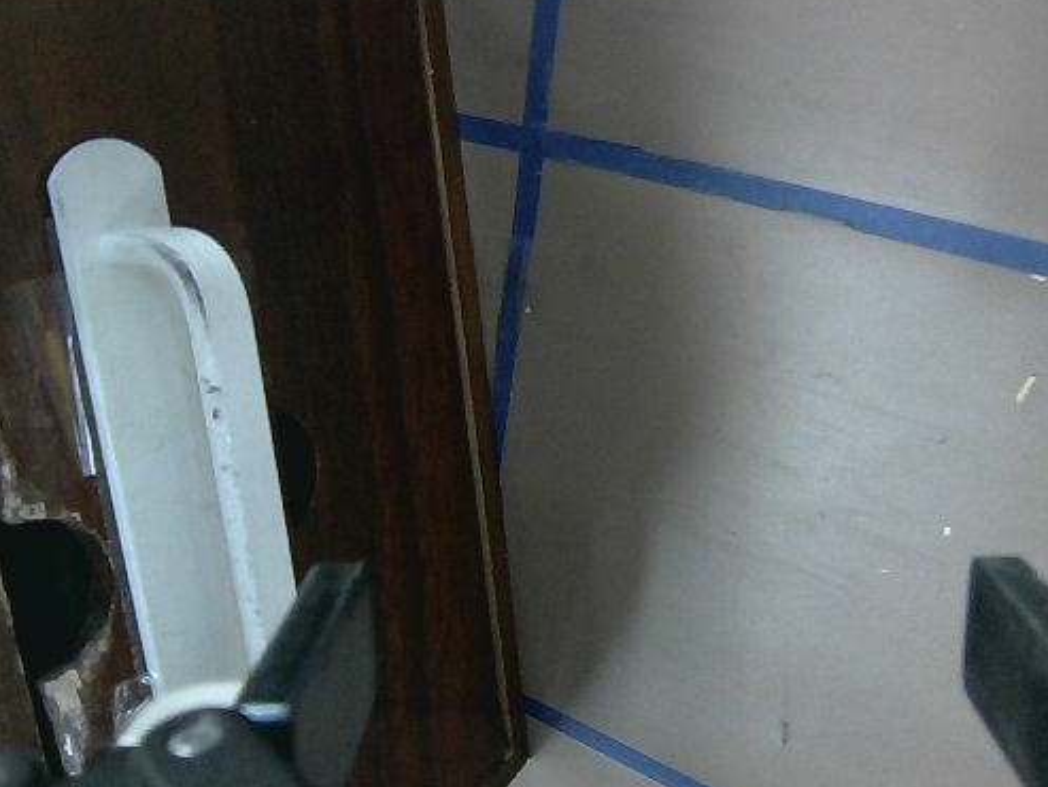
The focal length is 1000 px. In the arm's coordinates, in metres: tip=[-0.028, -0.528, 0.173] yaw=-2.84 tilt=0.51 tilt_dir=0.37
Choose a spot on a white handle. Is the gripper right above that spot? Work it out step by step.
White handle: pixel (158, 292)
Going straight down, the gripper lands at: (921, 341)
Gap right in the image ≈ -0.136 m
Gap up in the image ≈ 0.034 m
Image right, in the arm's axes = (cos(yaw), sin(yaw)) = (cos(-2.84), sin(-2.84)) = (-0.955, -0.297)
Image up, in the arm's axes = (-sin(yaw), cos(yaw)) = (0.297, -0.955)
Move = gap right × image right + gap up × image up = -0.136 × (-0.955, -0.297) + 0.034 × (0.297, -0.955) = (0.140, 0.008) m
Goal = tip + move = (-0.028, -0.528) + (0.140, 0.008) = (0.112, -0.520) m
Distance to move = √(0.140² + 0.008²) = 0.140 m
Lined up (within 0.02 m)? 0.140 ≥ 0.02, so no
